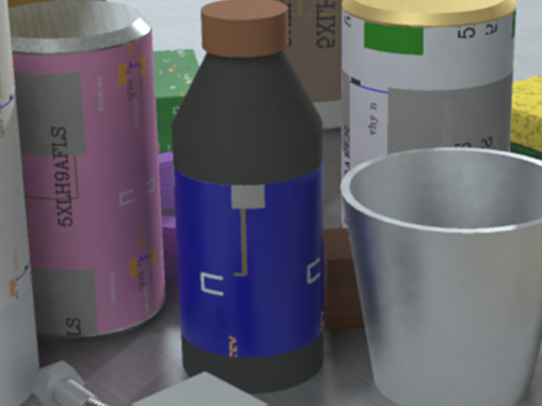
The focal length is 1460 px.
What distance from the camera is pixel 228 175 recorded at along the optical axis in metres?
0.498

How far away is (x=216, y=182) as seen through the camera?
501mm

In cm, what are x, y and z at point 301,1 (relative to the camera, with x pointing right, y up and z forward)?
(1.6, 10.5, 76.5)

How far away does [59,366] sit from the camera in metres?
0.518

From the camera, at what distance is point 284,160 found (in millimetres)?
499

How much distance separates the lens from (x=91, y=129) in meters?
0.535

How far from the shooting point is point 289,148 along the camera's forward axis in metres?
0.499

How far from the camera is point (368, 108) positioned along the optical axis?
61.8 cm

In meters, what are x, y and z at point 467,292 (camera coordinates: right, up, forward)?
(0.065, -0.030, 0.484)

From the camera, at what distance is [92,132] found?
1.758 feet

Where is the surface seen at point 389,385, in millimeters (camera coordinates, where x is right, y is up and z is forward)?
(42, -65, 519)

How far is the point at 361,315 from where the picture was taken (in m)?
0.574
